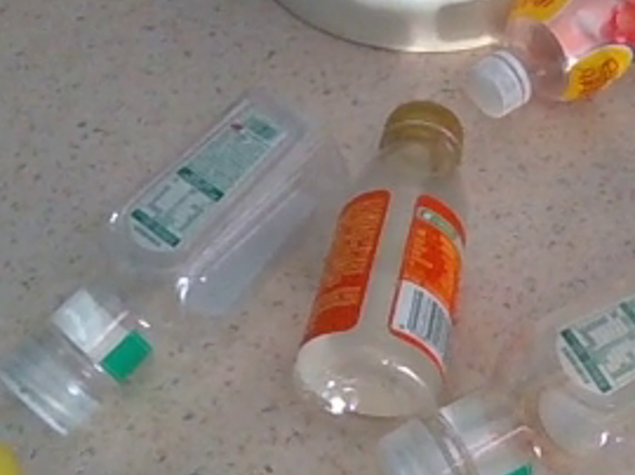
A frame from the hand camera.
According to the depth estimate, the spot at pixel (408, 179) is 15.8 inches from the camera.
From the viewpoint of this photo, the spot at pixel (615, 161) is 18.4 inches away.
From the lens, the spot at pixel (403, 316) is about 13.9 inches away.
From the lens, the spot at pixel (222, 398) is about 16.1 inches away.
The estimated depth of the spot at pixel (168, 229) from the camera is 15.3 inches.
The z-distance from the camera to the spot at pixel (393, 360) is 13.6 inches.
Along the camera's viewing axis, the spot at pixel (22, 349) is 15.4 inches out.
